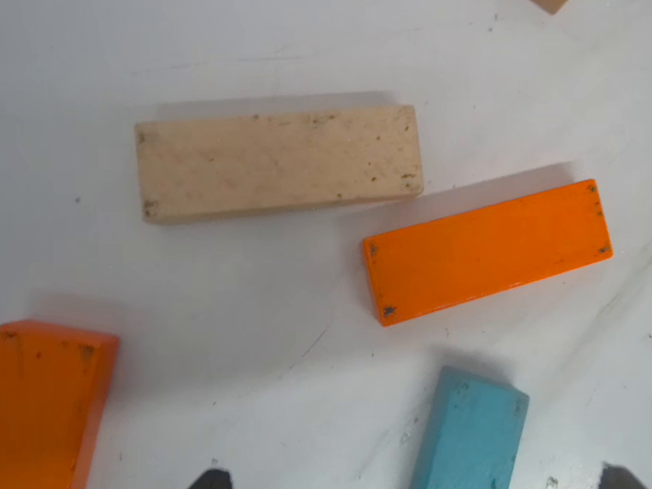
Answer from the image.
Looking at this photo, what's the depth of the spot at x=311, y=273?
(a) 353 mm
(b) 717 mm
(c) 86 mm
(d) 174 mm
Answer: d
Taking depth into account, what's the distance between the spot at x=8, y=212 and the spot at x=606, y=16?
(a) 409 mm
(b) 225 mm
Answer: b
Let me know the depth of the spot at x=100, y=307.
(a) 173 mm
(b) 104 mm
Answer: a
What distance separates the spot at x=632, y=139 from the spot at x=100, y=307?
(a) 361 mm
(b) 644 mm
(c) 202 mm
(d) 113 mm
Answer: c
Distance of the spot at x=606, y=16 from the lens?
(a) 285 mm
(b) 179 mm
Answer: b
Judge whether the spot at x=362, y=182 lies more than 300 mm away from the camera.
(a) No
(b) Yes
Answer: a
